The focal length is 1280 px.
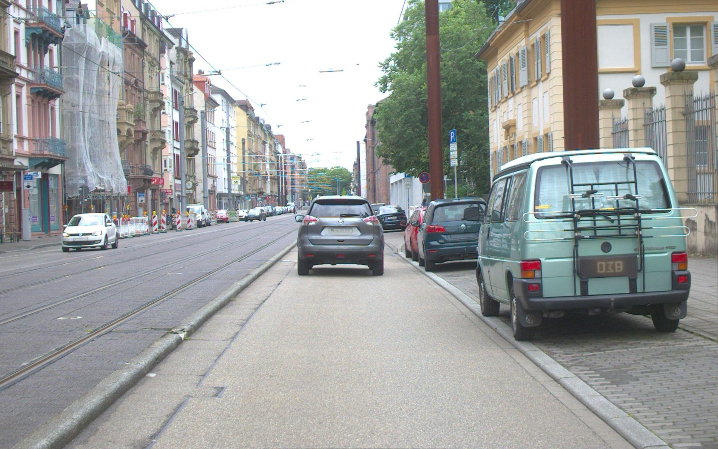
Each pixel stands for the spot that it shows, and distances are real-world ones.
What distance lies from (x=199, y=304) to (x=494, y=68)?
44.7 meters

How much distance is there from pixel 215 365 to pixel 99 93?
225 feet

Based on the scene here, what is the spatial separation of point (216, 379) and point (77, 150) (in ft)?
208

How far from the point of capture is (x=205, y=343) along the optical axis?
46.2 feet

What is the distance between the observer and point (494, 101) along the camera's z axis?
2421 inches

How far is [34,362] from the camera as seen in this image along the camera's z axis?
38.2 ft

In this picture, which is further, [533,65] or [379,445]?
[533,65]

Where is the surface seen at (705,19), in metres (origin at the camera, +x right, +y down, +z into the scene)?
(10.67, -6.09, 39.24)

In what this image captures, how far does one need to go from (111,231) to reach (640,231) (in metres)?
38.0

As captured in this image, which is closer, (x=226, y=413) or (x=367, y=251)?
(x=226, y=413)

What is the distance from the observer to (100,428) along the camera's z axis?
28.5 feet

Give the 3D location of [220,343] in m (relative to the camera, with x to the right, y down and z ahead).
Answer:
(-1.49, 1.34, 14.05)

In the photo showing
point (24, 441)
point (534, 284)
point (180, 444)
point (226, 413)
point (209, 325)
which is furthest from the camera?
point (209, 325)

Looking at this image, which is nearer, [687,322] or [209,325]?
[687,322]

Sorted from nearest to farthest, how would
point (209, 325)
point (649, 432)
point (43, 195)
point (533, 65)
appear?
1. point (649, 432)
2. point (209, 325)
3. point (533, 65)
4. point (43, 195)

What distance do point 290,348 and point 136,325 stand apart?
239 centimetres

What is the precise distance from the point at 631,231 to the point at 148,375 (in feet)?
16.9

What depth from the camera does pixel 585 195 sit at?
42.9 feet

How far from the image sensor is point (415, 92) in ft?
201

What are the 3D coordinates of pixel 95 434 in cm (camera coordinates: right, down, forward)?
(-173, 141, 849)

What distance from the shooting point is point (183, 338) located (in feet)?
44.8

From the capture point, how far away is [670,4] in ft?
129

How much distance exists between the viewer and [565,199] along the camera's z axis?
1321cm
